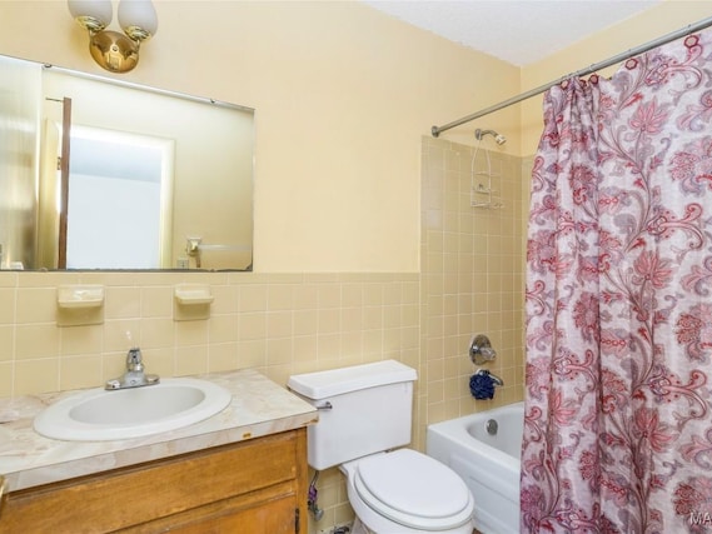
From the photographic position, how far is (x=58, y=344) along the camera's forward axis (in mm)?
1236

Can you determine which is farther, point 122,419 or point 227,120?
point 227,120

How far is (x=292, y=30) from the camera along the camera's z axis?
5.33 ft

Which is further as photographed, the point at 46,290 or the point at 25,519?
the point at 46,290

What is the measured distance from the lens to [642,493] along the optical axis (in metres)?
1.26

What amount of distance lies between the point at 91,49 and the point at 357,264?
1177 millimetres

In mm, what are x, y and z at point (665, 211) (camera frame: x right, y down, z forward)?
(960, -171, 1199)

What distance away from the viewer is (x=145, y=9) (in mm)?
1247

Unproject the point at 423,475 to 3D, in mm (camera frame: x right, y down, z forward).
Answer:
(240, 737, 1394)

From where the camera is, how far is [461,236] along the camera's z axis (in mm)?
2078

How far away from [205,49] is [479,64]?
4.84 ft

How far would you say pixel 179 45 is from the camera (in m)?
1.42

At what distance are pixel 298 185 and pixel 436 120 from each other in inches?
33.8

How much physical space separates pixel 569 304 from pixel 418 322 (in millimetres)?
718

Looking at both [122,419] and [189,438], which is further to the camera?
[122,419]

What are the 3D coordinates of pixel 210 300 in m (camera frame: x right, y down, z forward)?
(-0.50, 0.12, 1.39)

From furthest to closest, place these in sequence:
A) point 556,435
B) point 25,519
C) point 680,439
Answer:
point 556,435 → point 680,439 → point 25,519

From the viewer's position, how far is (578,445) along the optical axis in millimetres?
1340

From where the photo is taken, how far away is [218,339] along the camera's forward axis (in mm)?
1455

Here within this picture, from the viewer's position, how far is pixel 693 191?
3.75ft

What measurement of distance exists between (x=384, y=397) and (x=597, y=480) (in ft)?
2.62

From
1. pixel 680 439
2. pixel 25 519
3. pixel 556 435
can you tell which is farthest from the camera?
pixel 556 435

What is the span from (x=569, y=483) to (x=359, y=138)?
156 cm
